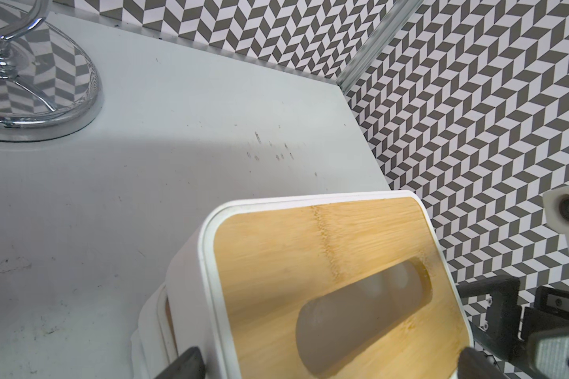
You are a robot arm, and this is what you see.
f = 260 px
the bamboo lid at column 286, row 246 side relative to gripper (left/right): left
